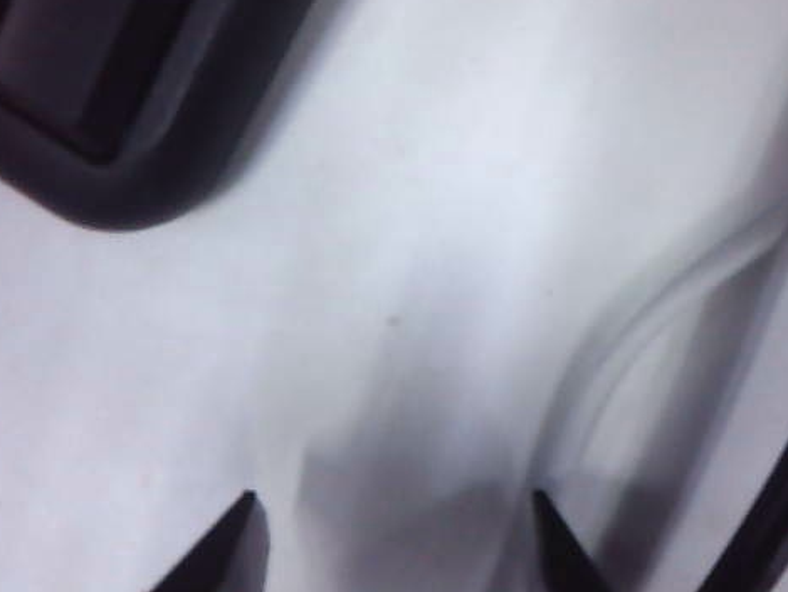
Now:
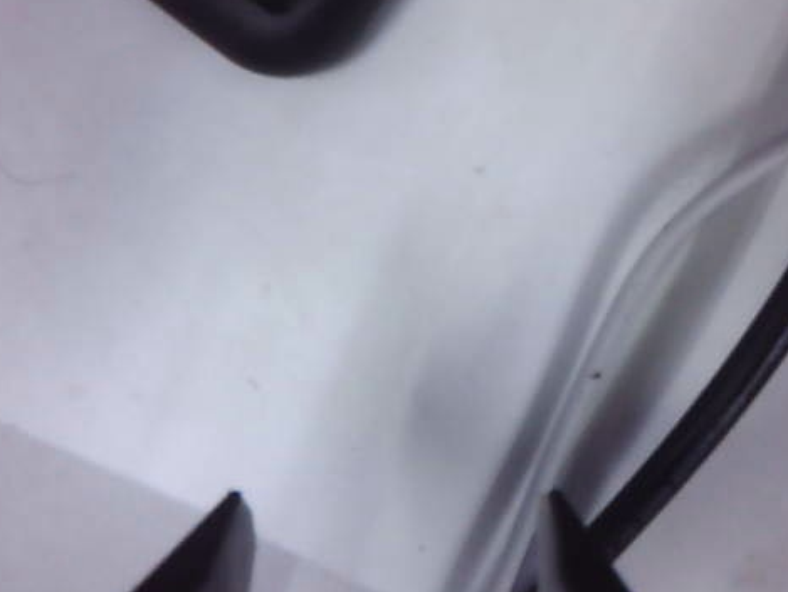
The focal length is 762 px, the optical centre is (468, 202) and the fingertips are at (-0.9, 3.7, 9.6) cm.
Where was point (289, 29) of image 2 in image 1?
[119, 178]
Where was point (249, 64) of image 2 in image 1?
[83, 221]
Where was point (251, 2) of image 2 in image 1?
[66, 151]
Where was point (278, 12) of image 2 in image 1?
[101, 161]
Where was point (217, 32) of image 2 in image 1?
[42, 189]
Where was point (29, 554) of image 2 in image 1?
out of view
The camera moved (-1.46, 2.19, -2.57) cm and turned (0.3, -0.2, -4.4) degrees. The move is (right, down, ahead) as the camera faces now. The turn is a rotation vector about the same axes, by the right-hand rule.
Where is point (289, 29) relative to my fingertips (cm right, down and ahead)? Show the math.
In image 1: (119, 178)
Lens distortion: small
Corrected for the turn = (119, 178) rotated by (-0.3, 0.2, 4.4) degrees = (125, 155)
Shift in x = 125 − 289 = -164 px
Pixels from centre = 125 − 468 = -343 px
Depth = (focal length × move right − pixels from centre × move ahead) / shift = (762 × (-1.46) − (-343) × (-2.57)) / (-164) = (-1112.52 − 881.51) / (-164) = -1994.03 / (-164) = 12.2 cm
Right of the camera = (x − centre x) × depth / focal length = (289 − 468) × 12.2 / 762 = -2.9 cm
Down from the camera = (y − centre y) × depth / focal length = (29 − 202) × 12.2 / 762 = -2.8 cm
Offset = (right, down, depth) − fingertips = (-2.9, -2.8, 12.2) − (-0.9, 3.7, 9.6) = (-2.0, -6.5, 2.6) cm
Between the fingers? no
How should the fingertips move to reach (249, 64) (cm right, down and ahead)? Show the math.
In image 1: (83, 221)
Lens distortion: small
Corrected for the turn = (83, 221) rotated by (-0.3, 0.2, 4.4) degrees = (86, 196)
Shift in x = 86 − 249 = -163 px
Pixels from centre = 86 − 468 = -382 px
Depth = (focal length × move right − pixels from centre × move ahead) / shift = (762 × (-1.46) − (-382) × (-2.57)) / (-163) = (-1112.52 − 981.74) / (-163) = -2094.26 / (-163) = 12.8 cm
Right of the camera = (x − centre x) × depth / focal length = (249 − 468) × 12.8 / 762 = -3.7 cm
Down from the camera = (y − centre y) × depth / focal length = (64 − 202) × 12.8 / 762 = -2.3 cm
Offset = (right, down, depth) − fingertips = (-3.7, -2.3, 12.8) − (-0.9, 3.7, 9.6) = (-2.8, -6.0, 3.2) cm
Between the fingers? no
